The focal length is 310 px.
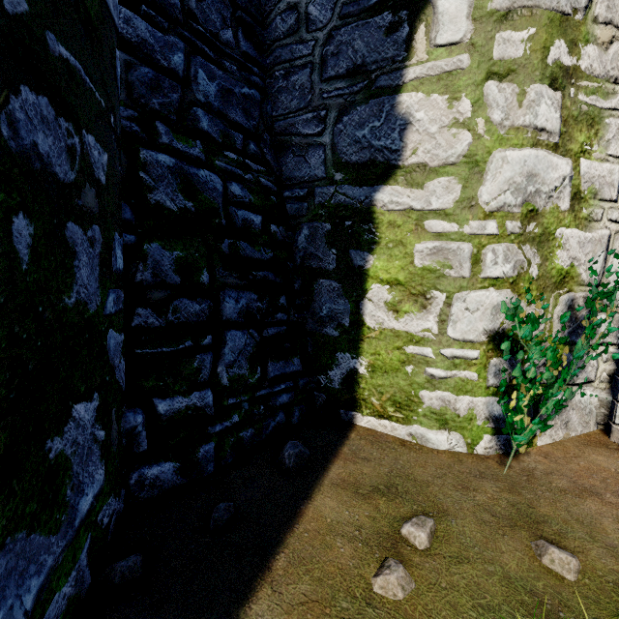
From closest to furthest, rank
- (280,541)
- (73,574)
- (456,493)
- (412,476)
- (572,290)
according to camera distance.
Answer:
1. (73,574)
2. (280,541)
3. (456,493)
4. (412,476)
5. (572,290)

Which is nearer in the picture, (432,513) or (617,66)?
(432,513)

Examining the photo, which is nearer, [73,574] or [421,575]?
[73,574]

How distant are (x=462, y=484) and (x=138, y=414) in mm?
2705

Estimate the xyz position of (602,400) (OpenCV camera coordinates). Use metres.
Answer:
(3.22, 1.01, 3.40)

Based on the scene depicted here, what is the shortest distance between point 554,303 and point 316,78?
11.6 ft

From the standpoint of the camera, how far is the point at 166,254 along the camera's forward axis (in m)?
2.53

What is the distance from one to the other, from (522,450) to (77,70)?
411 centimetres

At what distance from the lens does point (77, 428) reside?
149cm

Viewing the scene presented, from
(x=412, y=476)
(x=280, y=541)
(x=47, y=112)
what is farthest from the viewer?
(x=412, y=476)

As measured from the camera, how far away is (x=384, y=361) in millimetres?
3402

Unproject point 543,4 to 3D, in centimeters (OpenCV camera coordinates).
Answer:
(199, -260, 263)

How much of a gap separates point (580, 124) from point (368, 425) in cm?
363

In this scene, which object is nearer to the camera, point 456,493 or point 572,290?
point 456,493

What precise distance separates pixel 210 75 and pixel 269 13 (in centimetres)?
152

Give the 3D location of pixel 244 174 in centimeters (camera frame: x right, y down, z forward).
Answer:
(-72, -149, 341)

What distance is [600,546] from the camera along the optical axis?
83.0 inches

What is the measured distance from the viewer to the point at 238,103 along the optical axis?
3.51 metres

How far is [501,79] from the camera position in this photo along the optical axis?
8.99ft

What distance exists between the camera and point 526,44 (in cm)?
268

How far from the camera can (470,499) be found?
2492 millimetres

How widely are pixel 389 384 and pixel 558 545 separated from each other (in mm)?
1715

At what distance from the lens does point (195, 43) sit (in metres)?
3.16
